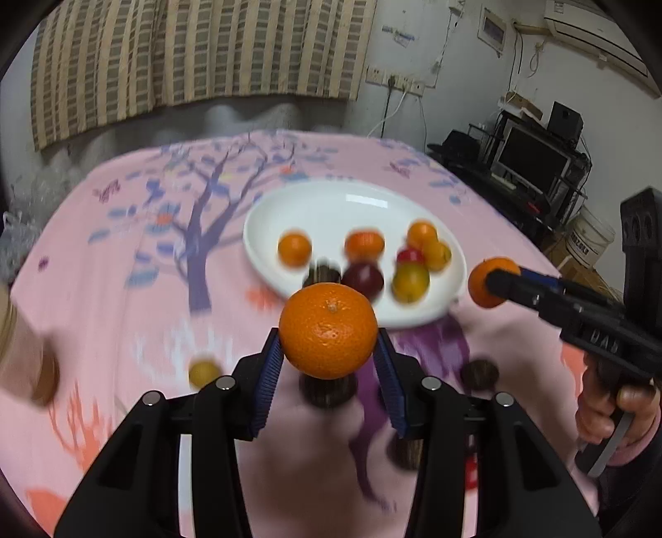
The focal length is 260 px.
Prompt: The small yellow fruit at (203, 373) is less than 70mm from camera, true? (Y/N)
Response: N.

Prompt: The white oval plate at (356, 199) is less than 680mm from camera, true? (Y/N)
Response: Y.

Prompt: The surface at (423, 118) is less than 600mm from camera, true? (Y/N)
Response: N.

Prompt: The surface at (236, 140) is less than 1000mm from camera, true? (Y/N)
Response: Y.

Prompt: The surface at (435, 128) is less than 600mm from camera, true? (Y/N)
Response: N.

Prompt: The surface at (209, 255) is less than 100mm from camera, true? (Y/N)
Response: N.

